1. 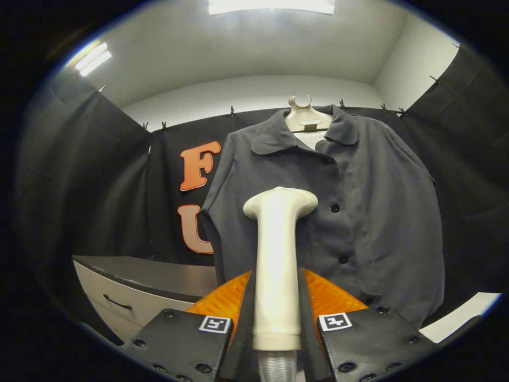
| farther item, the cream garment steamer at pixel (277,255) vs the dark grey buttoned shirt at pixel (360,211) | The dark grey buttoned shirt. |
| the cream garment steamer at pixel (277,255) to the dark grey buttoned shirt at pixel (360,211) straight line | 221 mm. |
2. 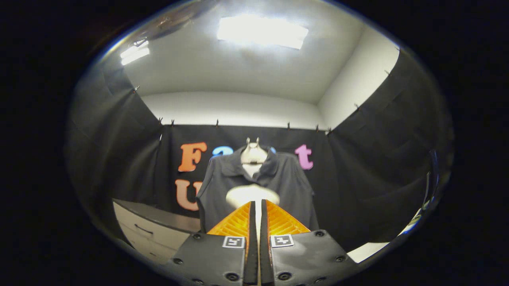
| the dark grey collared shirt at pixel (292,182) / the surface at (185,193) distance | 1033 mm. |
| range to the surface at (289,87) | 2291 mm. |
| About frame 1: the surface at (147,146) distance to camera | 1267 mm. |
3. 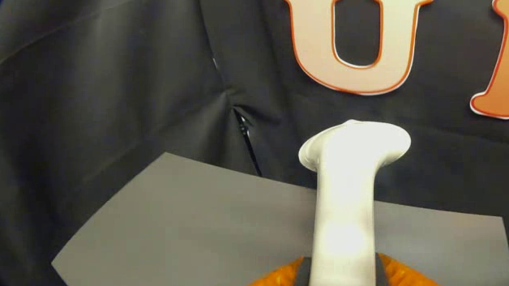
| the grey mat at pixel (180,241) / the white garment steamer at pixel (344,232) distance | 227 mm. |
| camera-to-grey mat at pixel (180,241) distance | 291 mm. |
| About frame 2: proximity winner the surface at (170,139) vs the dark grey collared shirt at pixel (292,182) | The dark grey collared shirt at pixel (292,182). |
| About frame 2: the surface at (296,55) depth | 1548 mm. |
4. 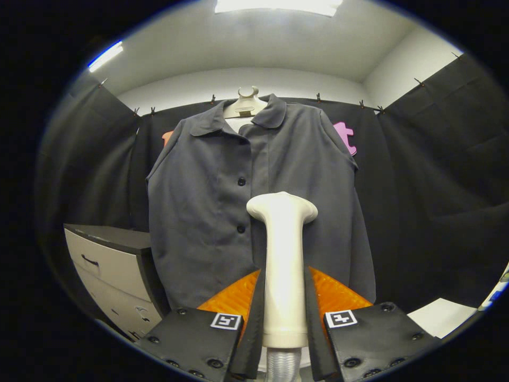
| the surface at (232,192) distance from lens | 340 mm. |
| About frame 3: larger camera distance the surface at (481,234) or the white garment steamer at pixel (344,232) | The surface at (481,234). |
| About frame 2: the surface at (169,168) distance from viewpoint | 1144 mm. |
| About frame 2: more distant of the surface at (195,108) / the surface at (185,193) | The surface at (195,108). |
